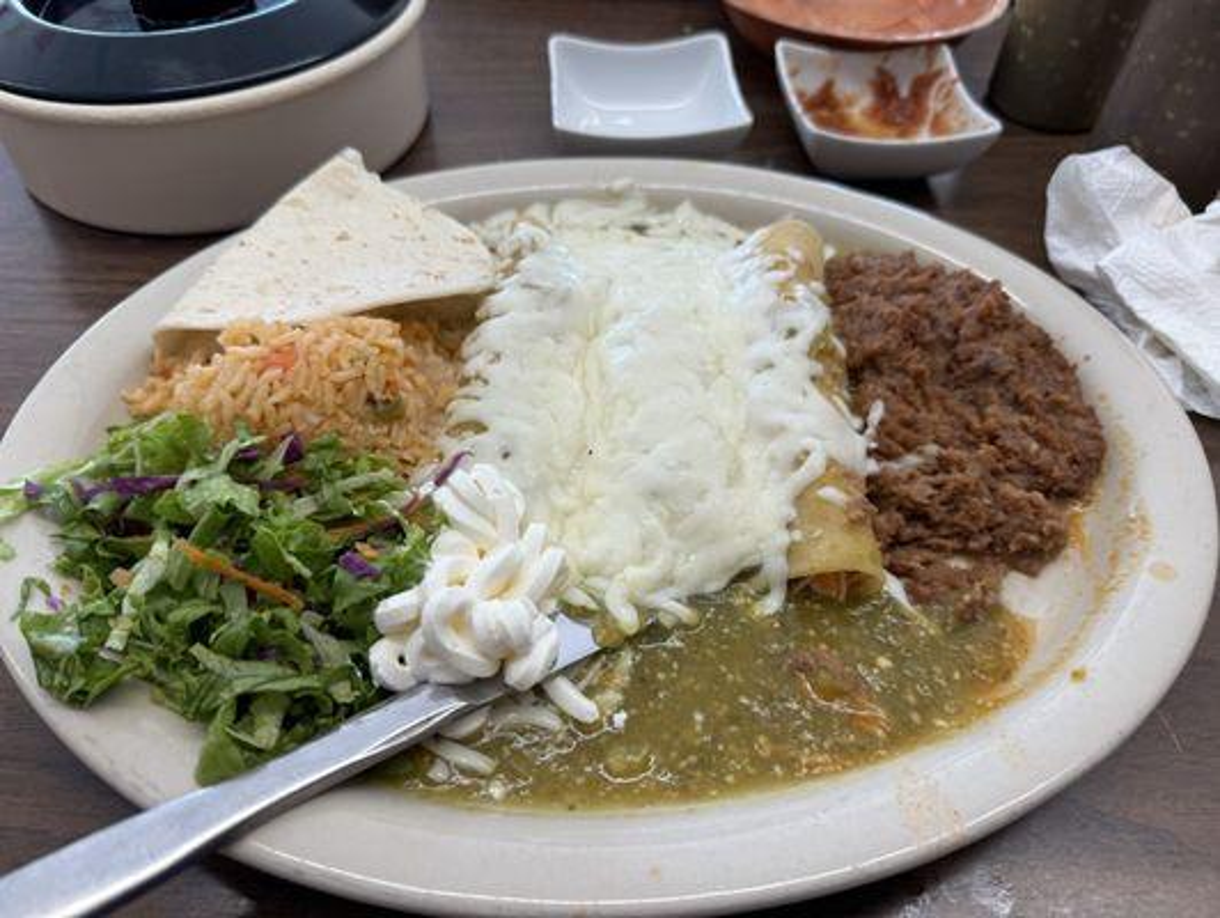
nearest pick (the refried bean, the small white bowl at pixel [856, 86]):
the refried bean
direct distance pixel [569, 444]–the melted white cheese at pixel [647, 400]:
2.3 cm
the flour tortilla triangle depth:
35.0 cm
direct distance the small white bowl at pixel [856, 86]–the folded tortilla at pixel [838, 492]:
21.0 cm
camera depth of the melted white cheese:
32.4 cm
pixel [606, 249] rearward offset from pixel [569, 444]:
5.8 cm
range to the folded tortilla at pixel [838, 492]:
31.6 cm
